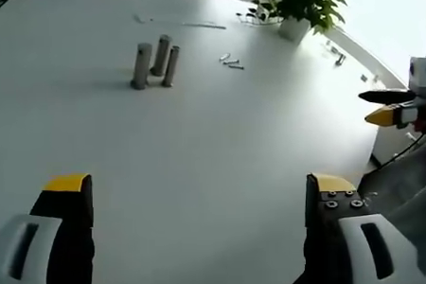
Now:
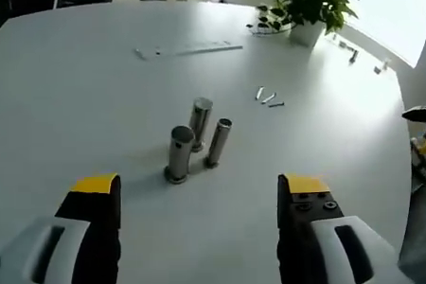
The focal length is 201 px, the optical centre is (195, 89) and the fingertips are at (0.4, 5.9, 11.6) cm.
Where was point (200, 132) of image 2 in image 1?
[162, 60]
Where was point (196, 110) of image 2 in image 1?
[160, 40]
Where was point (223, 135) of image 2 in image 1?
[174, 57]
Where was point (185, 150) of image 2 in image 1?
[145, 60]
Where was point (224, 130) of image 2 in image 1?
[174, 52]
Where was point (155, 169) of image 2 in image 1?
[123, 80]
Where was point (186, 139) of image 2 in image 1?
[146, 50]
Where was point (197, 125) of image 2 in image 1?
[160, 53]
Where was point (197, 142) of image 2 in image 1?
[158, 68]
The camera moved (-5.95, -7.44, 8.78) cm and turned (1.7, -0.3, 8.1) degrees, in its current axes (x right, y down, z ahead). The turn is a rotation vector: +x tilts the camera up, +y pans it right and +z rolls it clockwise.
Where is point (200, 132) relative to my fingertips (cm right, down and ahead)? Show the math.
Match in image 1: (162, 60)
Lens distortion: small
With the camera's turn undone = (162, 60) rotated by (-1.7, 0.3, -8.1) degrees = (160, 71)
Disparity in y = 71 − 132 = -61 px
Pixels from centre = 71 − 89 = -18 px
Depth = (focal length × move down − pixels from centre × move ahead) / disparity = (201 × (-7.44) − (-18) × 8.78) / (-61) = (-1495.44 − (-158.04)) / (-61) = -1337.4 / (-61) = 21.9 cm
Right of the camera = (x − centre x) × depth / focal length = (200 − 195) × 21.9 / 201 = 0.5 cm
Down from the camera = (y − centre y) × depth / focal length = (132 − 89) × 21.9 / 201 = 4.7 cm
From the fingertips = (right, down, depth) − fingertips = (0.5, 4.7, 21.9) − (0.4, 5.9, 11.6) = (0.1, -1.2, 10.3) cm
Between the fingers? no
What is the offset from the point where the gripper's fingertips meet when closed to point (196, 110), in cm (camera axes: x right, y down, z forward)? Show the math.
Match in image 1: (160, 40)
Lens distortion: small
With the camera's turn undone = (160, 40) rotated by (-1.7, 0.3, -8.1) degrees = (155, 52)
Disparity in y = 52 − 110 = -58 px
Pixels from centre = 52 − 89 = -37 px
Depth = (focal length × move down − pixels from centre × move ahead) / disparity = (201 × (-7.44) − (-37) × 8.78) / (-58) = (-1495.44 − (-324.86)) / (-58) = -1170.58 / (-58) = 20.2 cm
Right of the camera = (x − centre x) × depth / focal length = (196 − 195) × 20.2 / 201 = 0.1 cm
Down from the camera = (y − centre y) × depth / focal length = (110 − 89) × 20.2 / 201 = 2.1 cm
From the fingertips = (right, down, depth) − fingertips = (0.1, 2.1, 20.2) − (0.4, 5.9, 11.6) = (-0.3, -3.8, 8.6) cm
Between the fingers? no
